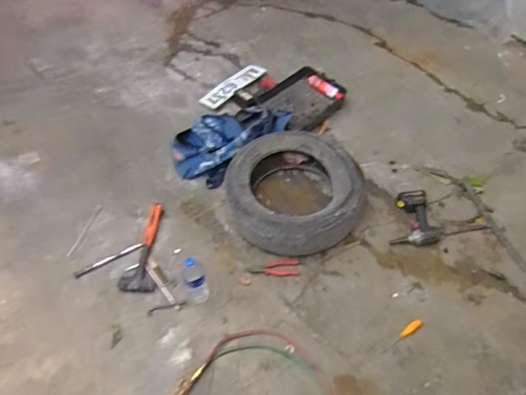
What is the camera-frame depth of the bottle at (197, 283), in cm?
147.5
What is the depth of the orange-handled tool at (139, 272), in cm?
164.3
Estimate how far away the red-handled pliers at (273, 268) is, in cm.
161.9
